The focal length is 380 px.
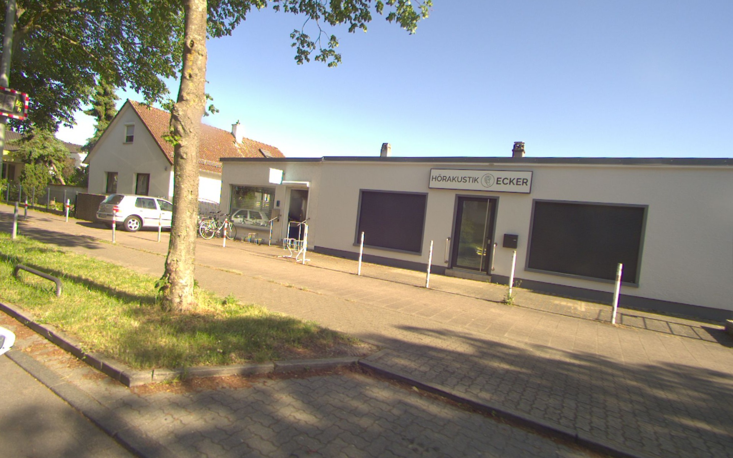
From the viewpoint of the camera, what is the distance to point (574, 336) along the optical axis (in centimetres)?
603

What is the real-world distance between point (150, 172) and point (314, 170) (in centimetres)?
1102

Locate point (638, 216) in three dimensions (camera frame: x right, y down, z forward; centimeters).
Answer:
(667, -54, 928)

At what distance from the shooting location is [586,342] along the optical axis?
18.7 ft

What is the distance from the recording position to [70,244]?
403 inches

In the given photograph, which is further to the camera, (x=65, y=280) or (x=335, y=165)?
(x=335, y=165)

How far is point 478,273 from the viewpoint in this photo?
1123 centimetres

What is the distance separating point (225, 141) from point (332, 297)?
2140 cm

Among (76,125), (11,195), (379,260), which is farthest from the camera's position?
(11,195)

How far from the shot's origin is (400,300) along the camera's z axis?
7.35 m

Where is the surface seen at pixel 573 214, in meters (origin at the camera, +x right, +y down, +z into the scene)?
(5.47, -0.63, 10.00)

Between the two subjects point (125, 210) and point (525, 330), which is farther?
point (125, 210)

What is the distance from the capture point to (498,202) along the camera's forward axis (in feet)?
35.7

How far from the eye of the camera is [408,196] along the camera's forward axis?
40.9 feet

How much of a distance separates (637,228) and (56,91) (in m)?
19.3

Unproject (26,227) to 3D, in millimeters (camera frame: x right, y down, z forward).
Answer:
(-11882, -392, 13107)

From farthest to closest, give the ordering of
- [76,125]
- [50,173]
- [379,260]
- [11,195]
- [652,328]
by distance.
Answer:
[11,195]
[50,173]
[76,125]
[379,260]
[652,328]

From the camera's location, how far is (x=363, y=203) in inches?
526

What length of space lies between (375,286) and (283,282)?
2.07m

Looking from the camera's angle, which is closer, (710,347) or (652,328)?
(710,347)

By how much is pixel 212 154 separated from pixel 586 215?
19908mm

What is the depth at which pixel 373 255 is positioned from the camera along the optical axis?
1300cm

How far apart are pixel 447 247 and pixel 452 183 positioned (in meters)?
1.89
